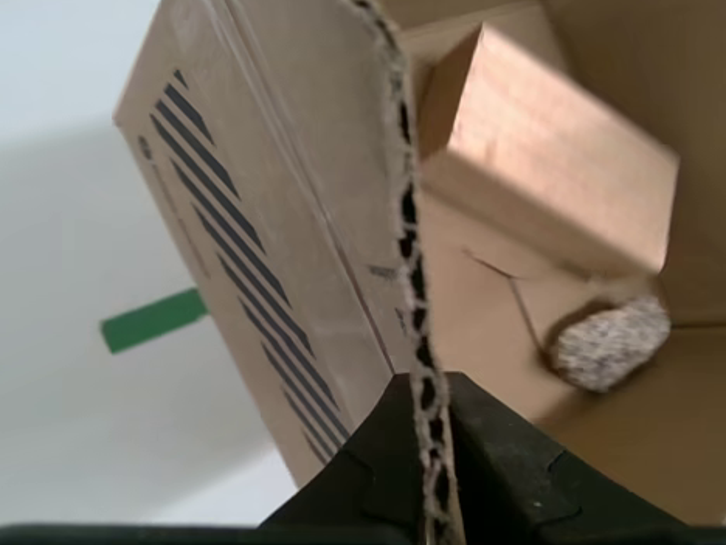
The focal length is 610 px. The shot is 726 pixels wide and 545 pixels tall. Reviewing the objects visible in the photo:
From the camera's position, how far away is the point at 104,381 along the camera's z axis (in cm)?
26.7

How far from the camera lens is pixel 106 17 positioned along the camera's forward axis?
31.5 centimetres

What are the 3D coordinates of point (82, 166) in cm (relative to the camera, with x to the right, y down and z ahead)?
(-13.7, -5.1, 30.1)

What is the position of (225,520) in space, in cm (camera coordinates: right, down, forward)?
(-6.0, 10.9, 26.3)

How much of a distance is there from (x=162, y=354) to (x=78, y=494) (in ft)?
0.222

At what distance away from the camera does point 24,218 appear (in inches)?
11.08

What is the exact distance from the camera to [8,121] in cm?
29.4

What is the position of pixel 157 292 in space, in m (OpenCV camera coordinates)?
(-0.098, 0.010, 0.291)

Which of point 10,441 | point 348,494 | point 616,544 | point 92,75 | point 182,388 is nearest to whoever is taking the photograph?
point 616,544

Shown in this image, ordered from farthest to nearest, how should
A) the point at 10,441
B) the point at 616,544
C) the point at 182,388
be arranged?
the point at 182,388 → the point at 10,441 → the point at 616,544

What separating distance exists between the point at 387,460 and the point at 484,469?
0.012 metres

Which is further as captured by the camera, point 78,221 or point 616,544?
point 78,221

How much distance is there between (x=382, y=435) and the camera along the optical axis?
0.254 ft

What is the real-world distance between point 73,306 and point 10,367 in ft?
0.118

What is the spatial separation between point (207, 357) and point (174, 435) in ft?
0.126

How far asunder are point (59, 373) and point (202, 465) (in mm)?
73

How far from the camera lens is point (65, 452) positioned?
25.1 centimetres

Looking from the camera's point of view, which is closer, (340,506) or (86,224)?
(340,506)

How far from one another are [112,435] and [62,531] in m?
0.249

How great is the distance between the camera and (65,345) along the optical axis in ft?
0.876

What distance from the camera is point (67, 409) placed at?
258 millimetres

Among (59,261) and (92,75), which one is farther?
(92,75)

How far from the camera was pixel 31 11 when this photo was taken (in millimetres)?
297
